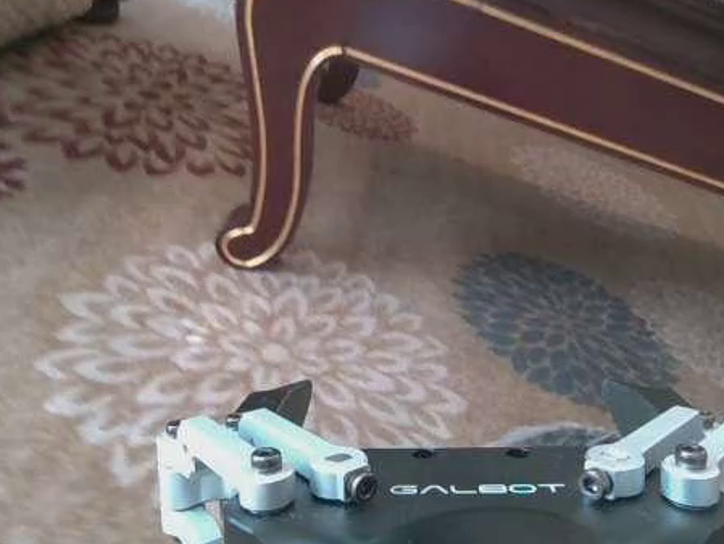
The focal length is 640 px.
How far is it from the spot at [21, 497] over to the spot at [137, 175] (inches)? About 21.3 in.
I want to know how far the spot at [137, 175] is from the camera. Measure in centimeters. About 95.8 cm.
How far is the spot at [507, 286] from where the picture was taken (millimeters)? About 1011 mm.
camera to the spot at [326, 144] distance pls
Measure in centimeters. About 125.2 cm.
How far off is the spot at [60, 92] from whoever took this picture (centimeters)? About 108.9 cm.
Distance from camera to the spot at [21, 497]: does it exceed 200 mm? Yep.
